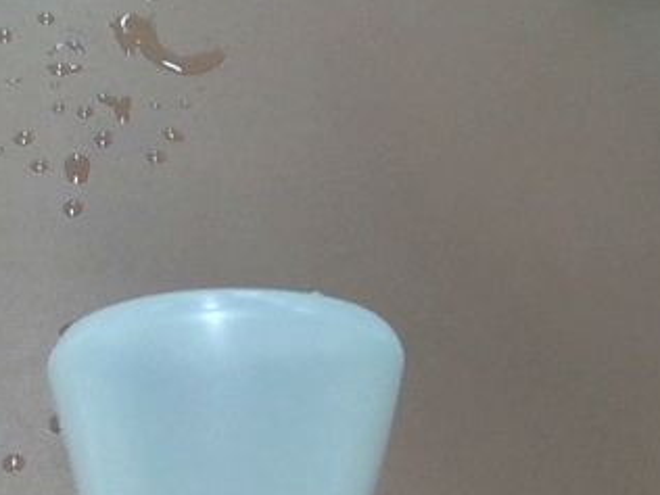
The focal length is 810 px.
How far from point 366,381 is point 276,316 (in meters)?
0.021

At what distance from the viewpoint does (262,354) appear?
0.135 m

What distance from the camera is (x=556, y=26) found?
1.819ft

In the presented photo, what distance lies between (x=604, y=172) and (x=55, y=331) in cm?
32.3

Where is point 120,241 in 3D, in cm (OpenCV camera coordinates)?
(-10.6, -0.3, 40.7)

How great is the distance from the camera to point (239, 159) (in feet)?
1.472

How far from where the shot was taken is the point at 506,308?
42.6 cm

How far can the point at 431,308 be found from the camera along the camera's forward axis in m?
0.417

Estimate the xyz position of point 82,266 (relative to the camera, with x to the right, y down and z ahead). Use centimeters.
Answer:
(-12.2, 1.0, 39.6)

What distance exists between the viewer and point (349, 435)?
0.456 feet

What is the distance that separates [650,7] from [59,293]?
1.444ft

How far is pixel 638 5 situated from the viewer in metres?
0.581

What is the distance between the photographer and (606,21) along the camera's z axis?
1.855ft

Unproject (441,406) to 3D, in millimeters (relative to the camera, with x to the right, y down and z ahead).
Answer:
(54, 77, 388)

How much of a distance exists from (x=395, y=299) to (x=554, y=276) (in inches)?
3.61

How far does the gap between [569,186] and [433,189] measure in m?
0.082

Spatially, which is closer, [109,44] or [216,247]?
[216,247]

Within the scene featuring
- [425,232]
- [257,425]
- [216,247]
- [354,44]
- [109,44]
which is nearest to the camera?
[257,425]

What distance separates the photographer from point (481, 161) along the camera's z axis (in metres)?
0.478

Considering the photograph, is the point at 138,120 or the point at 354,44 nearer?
the point at 138,120

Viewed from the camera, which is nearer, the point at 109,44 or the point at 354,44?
the point at 109,44

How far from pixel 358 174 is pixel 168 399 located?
337mm

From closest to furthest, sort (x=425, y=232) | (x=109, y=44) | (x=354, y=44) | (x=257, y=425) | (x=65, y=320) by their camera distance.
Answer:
(x=257, y=425) → (x=65, y=320) → (x=425, y=232) → (x=109, y=44) → (x=354, y=44)
